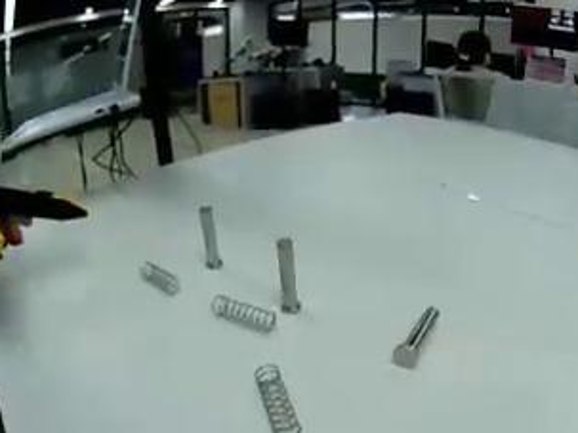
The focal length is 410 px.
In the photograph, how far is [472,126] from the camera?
1.10 meters

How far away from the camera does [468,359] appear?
234mm

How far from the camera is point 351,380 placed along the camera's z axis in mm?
230

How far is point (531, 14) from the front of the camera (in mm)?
3026

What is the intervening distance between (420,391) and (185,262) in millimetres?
265

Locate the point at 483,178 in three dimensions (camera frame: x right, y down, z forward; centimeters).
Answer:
(31.3, -7.1, 60.8)

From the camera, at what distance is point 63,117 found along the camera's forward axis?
23.61 inches

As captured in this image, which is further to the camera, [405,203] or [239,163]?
[239,163]

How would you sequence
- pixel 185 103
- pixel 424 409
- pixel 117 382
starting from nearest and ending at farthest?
pixel 424 409, pixel 117 382, pixel 185 103

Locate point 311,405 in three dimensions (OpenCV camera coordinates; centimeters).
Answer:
(1.1, 10.8, 21.4)

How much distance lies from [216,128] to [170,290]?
213.77 inches

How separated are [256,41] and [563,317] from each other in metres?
6.21

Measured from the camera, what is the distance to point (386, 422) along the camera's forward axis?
196mm

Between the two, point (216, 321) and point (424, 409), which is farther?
point (216, 321)

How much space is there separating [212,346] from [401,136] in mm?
782

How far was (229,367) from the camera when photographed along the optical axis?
0.827 ft

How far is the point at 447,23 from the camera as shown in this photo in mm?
4459

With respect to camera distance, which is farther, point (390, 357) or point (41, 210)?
point (41, 210)

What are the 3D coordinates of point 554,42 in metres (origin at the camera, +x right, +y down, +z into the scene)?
(2.350, -1.756, 2.956)

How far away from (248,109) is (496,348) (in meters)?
5.35

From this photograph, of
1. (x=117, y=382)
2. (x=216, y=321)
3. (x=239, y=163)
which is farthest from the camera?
(x=239, y=163)

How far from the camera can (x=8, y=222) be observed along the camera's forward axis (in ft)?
1.23

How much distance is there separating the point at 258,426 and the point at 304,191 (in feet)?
1.32
